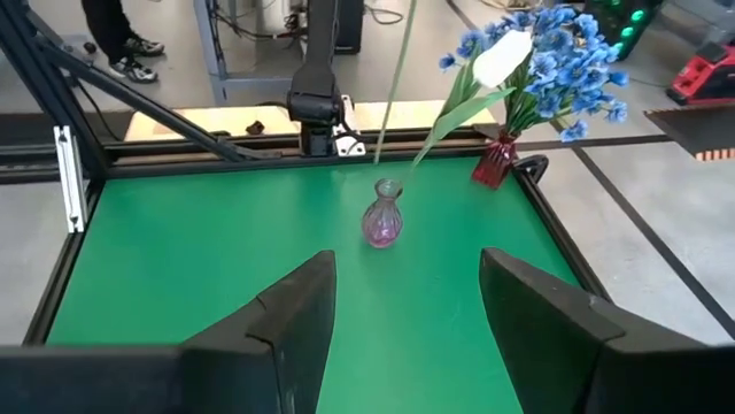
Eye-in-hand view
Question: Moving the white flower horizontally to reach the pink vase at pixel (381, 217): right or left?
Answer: left

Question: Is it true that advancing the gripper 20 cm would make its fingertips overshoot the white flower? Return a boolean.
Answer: False

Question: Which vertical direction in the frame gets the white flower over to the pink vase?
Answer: down

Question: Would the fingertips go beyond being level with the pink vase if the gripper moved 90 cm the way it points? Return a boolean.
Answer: True

